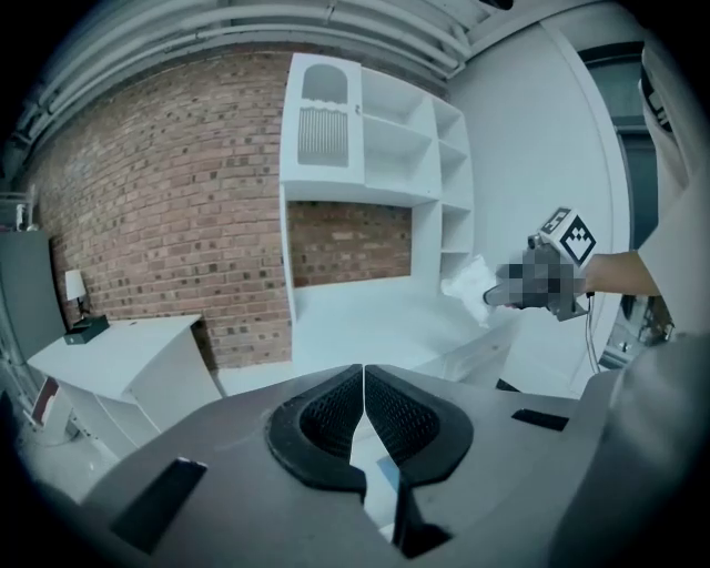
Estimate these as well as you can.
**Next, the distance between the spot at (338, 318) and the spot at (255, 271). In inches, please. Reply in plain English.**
Close to 20.0 inches.

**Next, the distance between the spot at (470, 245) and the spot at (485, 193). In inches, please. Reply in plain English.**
Close to 20.2 inches.

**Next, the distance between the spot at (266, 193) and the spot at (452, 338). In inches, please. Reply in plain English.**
Close to 39.5 inches.

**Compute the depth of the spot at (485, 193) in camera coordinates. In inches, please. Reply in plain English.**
I'd estimate 37.7 inches.

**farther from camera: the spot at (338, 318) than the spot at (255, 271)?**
Nope

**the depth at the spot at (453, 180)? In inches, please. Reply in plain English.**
Approximately 34.1 inches.

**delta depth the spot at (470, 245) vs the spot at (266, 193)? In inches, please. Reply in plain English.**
5.8 inches behind.

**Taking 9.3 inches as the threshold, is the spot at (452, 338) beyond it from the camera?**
Yep

